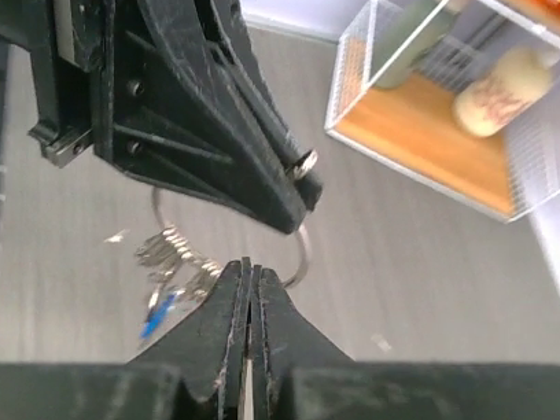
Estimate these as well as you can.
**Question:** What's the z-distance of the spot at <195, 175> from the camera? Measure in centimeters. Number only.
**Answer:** 21.5

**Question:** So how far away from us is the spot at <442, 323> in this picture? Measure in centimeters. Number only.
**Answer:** 61.3

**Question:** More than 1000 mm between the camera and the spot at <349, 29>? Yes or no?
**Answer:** no

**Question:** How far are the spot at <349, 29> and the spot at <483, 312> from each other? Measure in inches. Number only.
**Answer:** 16.6

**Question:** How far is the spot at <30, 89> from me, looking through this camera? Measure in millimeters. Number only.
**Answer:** 515

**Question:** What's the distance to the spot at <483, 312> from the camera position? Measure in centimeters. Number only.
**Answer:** 65.1

